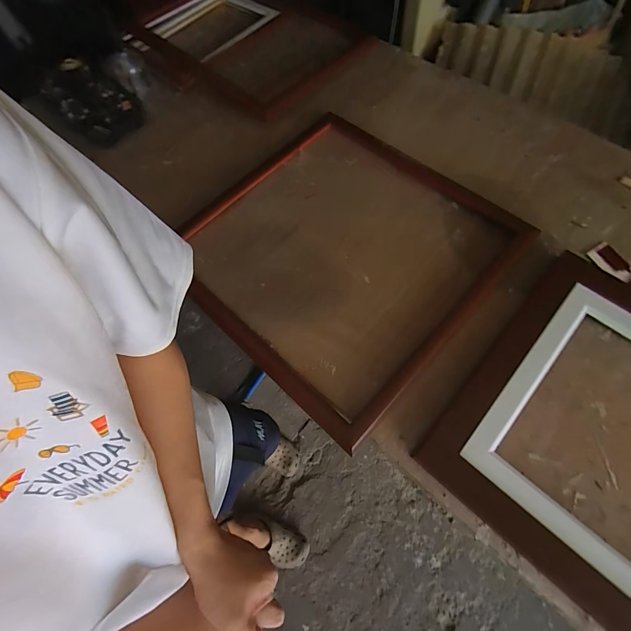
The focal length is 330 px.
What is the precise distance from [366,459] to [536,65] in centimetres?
165.9

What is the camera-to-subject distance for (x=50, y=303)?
0.528 ft

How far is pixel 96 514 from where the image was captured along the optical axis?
0.25 m

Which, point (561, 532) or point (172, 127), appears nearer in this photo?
point (561, 532)

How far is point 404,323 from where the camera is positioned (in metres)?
0.63

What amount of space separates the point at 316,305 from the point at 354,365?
0.15 metres

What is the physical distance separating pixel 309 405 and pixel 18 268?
0.49 metres

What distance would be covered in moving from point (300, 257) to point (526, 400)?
0.49 m

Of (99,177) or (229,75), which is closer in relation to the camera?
(99,177)

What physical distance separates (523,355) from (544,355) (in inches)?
1.32

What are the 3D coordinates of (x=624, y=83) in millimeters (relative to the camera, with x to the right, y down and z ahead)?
(1268, -953, 1367)

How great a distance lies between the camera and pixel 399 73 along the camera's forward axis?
0.94m

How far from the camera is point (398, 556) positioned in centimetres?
112.4

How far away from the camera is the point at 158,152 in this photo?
0.88 meters

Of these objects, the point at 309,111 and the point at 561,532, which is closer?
the point at 561,532

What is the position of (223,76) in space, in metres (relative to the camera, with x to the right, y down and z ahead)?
(-0.253, -0.653, 0.910)

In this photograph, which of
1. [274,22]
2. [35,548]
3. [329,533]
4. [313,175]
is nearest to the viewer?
[35,548]

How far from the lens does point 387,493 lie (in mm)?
1200

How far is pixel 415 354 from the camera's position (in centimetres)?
61.4

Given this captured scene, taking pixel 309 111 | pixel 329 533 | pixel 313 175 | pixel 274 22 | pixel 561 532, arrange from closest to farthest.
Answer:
pixel 561 532 < pixel 313 175 < pixel 309 111 < pixel 274 22 < pixel 329 533

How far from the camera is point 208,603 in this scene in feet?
1.02

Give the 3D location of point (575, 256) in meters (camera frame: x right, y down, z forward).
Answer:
(0.515, -0.118, 0.658)

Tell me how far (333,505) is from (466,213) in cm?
105.3
